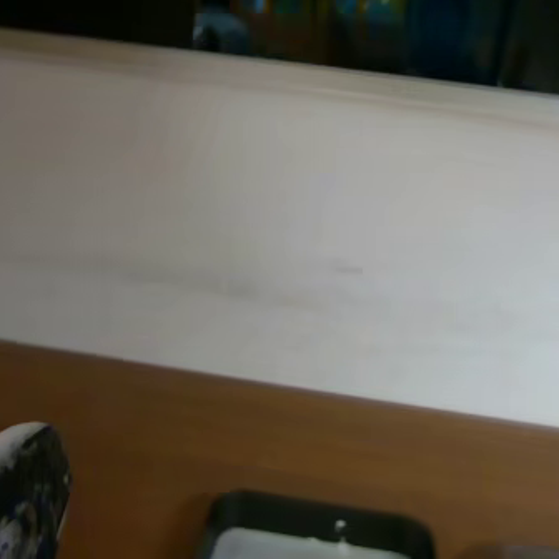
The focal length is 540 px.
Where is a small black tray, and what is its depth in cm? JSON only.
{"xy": [248, 509], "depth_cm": 46.3}
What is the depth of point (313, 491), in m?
0.526
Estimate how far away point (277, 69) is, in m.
0.563
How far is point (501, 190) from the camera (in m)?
0.581
